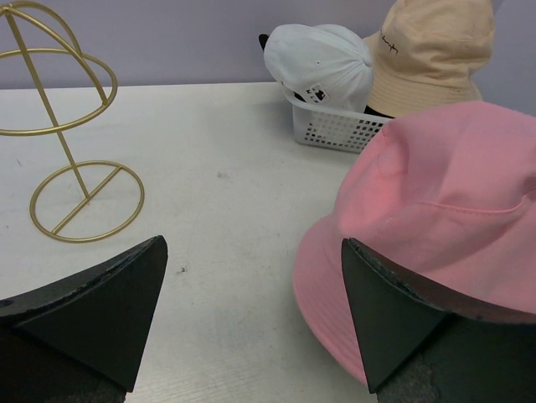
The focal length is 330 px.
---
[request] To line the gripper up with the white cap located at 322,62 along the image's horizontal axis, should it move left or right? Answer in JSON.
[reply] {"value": "right"}
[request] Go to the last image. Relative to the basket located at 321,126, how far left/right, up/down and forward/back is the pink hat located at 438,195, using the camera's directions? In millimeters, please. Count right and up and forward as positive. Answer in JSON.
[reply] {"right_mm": 12, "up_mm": -123, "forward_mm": -347}
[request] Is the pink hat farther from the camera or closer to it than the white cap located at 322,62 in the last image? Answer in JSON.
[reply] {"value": "closer"}
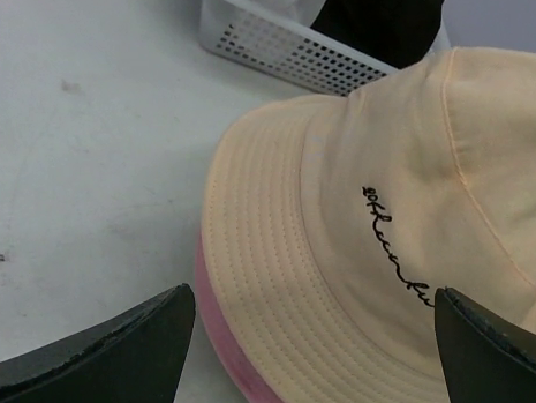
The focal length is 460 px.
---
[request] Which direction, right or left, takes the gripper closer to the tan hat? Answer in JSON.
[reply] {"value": "right"}
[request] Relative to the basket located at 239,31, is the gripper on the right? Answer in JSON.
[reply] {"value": true}
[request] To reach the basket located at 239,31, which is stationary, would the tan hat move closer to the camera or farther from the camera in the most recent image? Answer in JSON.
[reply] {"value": "farther"}
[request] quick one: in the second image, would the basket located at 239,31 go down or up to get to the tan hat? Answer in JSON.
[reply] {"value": "down"}
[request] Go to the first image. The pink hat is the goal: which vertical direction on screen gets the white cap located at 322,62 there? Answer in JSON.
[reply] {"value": "down"}
